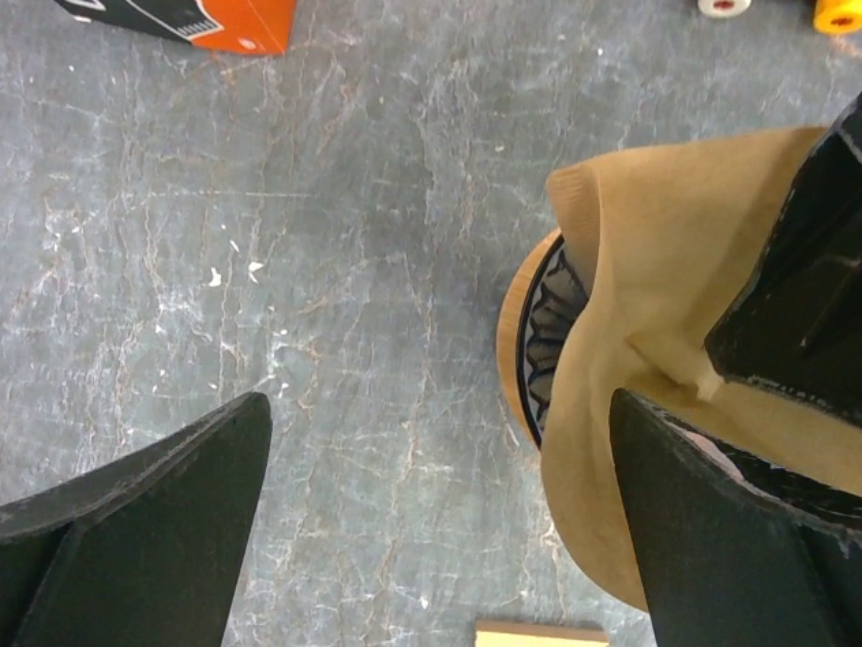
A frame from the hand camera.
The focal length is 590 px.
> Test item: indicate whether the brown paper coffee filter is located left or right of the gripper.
right
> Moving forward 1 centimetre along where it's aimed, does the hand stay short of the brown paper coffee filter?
yes
